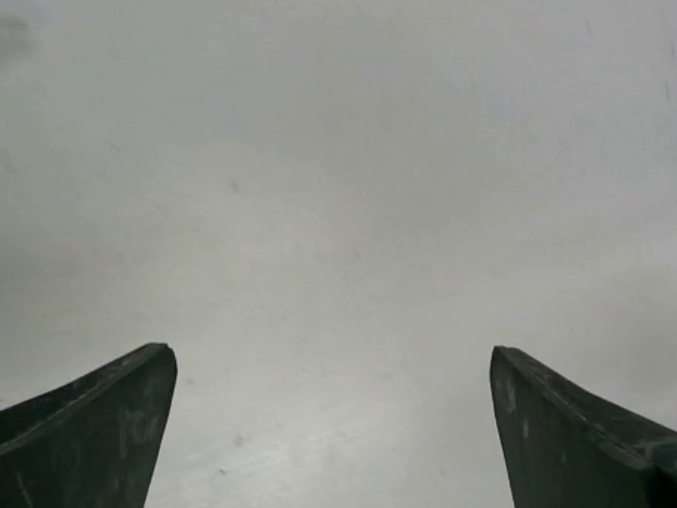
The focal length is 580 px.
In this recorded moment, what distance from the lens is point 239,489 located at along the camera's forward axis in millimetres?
328

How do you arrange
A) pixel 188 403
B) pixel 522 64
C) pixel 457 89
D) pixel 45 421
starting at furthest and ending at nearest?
pixel 522 64
pixel 457 89
pixel 188 403
pixel 45 421

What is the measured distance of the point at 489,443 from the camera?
1.311 ft

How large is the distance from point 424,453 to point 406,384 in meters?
0.048

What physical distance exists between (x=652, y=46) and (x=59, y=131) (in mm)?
492

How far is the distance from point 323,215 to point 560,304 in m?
0.204

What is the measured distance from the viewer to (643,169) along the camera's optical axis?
1.636 feet

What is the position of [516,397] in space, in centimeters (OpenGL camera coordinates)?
(3.9, -3.2, -12.5)

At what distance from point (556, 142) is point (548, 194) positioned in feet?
0.145

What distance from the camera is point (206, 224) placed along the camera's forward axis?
341 mm

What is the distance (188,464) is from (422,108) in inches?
10.94

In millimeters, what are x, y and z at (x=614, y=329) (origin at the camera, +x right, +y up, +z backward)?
(223, -61, -462)

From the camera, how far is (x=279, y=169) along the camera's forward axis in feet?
1.195

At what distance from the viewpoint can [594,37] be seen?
494 millimetres

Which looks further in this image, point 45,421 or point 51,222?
point 51,222

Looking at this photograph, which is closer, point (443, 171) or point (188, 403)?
point (188, 403)

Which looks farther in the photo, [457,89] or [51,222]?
[457,89]

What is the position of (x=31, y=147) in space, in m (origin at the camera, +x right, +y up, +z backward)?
(-0.160, 0.055, -0.310)

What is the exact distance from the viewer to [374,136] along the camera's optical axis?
395 mm

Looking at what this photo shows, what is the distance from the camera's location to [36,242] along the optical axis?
304 millimetres

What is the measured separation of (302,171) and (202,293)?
0.100 metres

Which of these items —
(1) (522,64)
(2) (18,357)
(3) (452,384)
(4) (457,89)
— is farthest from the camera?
(1) (522,64)

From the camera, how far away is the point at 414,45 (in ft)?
1.370
